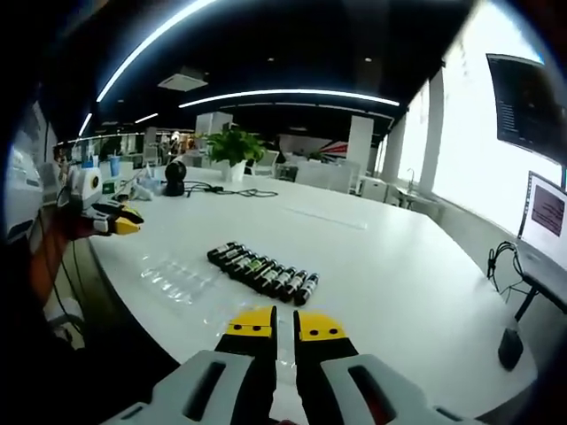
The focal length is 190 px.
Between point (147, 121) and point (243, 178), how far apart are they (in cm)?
612.2

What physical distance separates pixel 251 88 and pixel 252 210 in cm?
449.4

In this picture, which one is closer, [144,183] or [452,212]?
[144,183]

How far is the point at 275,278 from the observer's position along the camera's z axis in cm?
27.7

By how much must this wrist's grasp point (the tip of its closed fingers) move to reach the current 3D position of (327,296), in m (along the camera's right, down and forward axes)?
(0.044, 0.067, 0.143)

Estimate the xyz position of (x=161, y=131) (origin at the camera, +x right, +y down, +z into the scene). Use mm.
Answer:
(-4352, -2888, 4629)

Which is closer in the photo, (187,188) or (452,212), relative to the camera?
(187,188)

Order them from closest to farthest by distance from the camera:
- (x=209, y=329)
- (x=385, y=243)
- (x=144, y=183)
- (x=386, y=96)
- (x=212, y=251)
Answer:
1. (x=209, y=329)
2. (x=212, y=251)
3. (x=385, y=243)
4. (x=144, y=183)
5. (x=386, y=96)

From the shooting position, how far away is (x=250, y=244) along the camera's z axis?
1.299 feet

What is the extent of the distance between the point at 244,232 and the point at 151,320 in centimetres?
31.1

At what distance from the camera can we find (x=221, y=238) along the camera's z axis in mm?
400

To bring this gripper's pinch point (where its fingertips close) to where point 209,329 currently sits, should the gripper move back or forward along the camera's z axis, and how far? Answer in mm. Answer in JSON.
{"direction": "forward", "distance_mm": 50}

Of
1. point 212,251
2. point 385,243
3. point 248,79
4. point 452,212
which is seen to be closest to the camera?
point 212,251

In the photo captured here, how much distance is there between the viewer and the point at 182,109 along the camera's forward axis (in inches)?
181.78

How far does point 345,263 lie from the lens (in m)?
0.37

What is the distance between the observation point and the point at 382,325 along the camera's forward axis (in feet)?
0.70

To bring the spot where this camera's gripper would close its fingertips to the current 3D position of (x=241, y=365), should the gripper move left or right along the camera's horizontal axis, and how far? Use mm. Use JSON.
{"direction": "left", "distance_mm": 30}

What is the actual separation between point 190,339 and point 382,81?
409.8cm

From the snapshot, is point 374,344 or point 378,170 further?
point 378,170

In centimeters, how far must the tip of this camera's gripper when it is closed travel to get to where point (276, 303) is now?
13.9

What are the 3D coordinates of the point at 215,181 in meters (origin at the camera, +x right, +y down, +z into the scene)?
(-0.442, -0.213, 1.005)

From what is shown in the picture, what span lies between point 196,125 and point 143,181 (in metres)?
5.72

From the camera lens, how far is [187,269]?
27.4 centimetres

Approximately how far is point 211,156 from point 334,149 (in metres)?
5.22

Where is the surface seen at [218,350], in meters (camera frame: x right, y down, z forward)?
(-0.031, 0.056, 0.060)

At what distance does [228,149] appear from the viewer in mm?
924

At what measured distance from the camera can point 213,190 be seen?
30.33 inches
